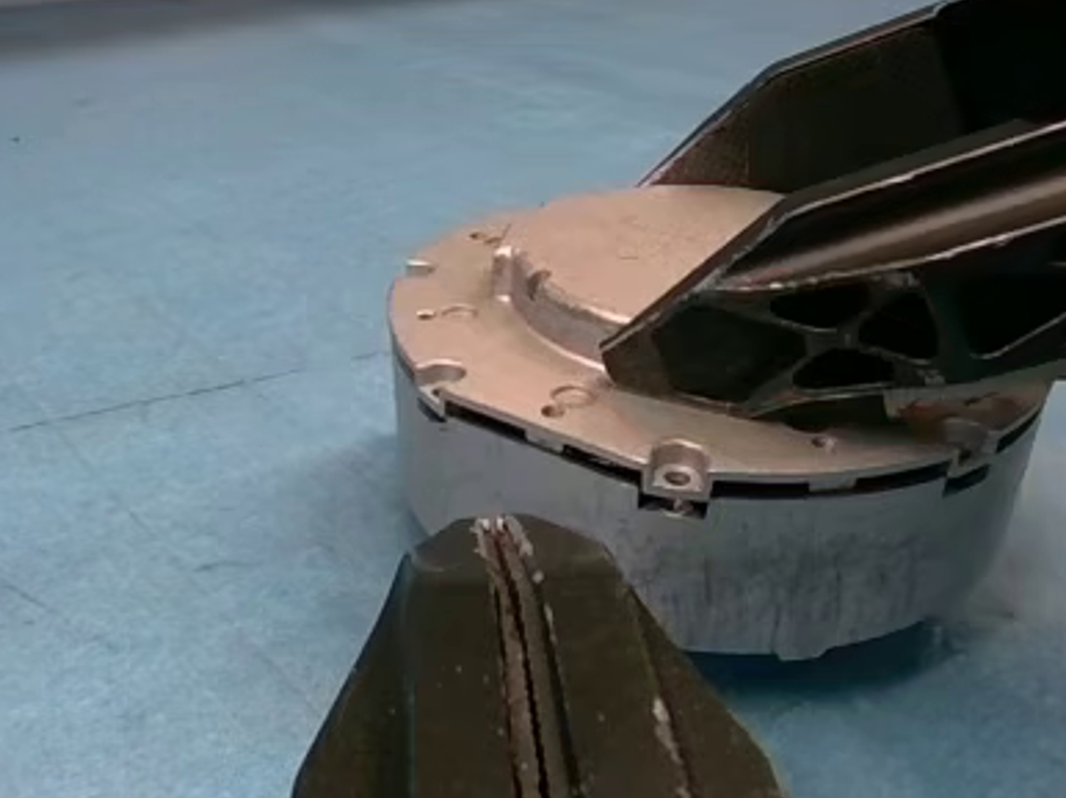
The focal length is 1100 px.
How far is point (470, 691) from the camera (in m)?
0.070
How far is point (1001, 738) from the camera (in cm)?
13.3
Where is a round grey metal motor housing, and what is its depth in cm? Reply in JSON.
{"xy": [785, 539], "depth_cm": 12.1}
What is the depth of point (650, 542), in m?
0.125
